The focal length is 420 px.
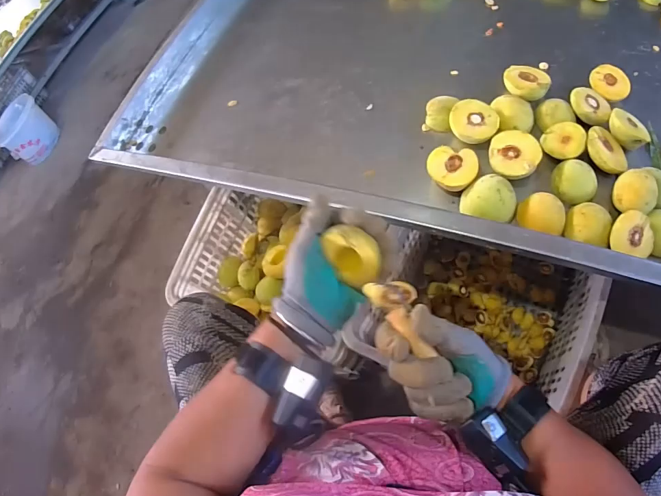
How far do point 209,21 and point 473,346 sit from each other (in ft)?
2.928

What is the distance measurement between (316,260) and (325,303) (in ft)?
0.138

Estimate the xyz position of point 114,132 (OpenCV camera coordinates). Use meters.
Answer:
(-0.432, -0.228, 0.735)

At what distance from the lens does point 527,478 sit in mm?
300

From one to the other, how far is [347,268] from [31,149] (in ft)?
5.785

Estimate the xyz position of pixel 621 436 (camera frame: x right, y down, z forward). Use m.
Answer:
(0.284, 0.188, 0.310)

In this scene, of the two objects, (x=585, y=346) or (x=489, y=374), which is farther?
(x=585, y=346)

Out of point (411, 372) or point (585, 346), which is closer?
point (411, 372)

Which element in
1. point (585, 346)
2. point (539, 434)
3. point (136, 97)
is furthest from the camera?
point (136, 97)

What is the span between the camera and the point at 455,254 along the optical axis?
86.4cm

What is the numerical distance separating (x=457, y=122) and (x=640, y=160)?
274mm

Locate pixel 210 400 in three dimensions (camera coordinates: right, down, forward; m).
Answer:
(-0.108, 0.134, 0.346)

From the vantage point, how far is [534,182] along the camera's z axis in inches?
19.81

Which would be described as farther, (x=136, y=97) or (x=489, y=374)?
(x=136, y=97)

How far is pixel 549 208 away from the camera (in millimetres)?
442

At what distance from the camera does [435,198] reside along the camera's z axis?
20.22 inches

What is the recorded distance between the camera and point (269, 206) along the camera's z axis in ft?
2.903

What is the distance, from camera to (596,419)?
1.123 feet

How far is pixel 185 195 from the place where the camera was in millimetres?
1196

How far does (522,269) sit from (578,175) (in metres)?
0.410

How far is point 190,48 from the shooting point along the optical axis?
82.2 cm

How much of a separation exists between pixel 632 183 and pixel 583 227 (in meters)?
0.088

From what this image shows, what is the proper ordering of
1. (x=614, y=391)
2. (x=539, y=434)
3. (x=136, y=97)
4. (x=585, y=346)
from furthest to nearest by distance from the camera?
(x=136, y=97) → (x=585, y=346) → (x=614, y=391) → (x=539, y=434)
